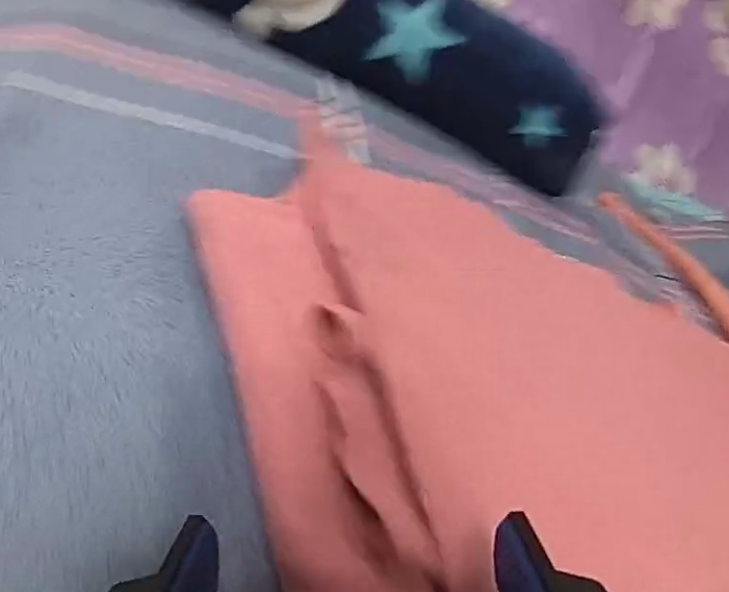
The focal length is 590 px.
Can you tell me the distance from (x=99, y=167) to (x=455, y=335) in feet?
0.432

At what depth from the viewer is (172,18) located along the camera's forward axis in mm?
309

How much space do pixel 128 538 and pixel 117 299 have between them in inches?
2.61

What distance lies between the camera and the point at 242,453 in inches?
5.30

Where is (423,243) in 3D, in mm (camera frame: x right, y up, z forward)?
(23, 21, 228)

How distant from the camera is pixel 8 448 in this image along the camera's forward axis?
0.348ft

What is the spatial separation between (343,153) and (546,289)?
0.364ft

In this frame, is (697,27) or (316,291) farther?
(697,27)

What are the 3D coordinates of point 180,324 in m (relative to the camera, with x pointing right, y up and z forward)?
(-0.049, -0.007, 0.153)

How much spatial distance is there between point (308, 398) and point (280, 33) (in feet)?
0.942

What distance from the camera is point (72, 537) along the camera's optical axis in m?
0.100

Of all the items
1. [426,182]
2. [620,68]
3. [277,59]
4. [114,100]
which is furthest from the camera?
[620,68]

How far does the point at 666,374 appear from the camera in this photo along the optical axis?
11.07 inches

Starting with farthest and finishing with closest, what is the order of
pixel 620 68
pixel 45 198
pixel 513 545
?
1. pixel 620 68
2. pixel 45 198
3. pixel 513 545

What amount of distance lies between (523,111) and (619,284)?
4.67 inches

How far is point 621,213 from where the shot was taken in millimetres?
602

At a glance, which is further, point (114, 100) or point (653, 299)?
point (653, 299)

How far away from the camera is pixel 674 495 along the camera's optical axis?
211mm

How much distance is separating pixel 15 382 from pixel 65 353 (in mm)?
15

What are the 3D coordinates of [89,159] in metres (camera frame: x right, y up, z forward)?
(-0.092, 0.049, 0.182)

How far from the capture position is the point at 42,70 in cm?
20.6

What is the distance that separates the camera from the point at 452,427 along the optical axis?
0.512ft
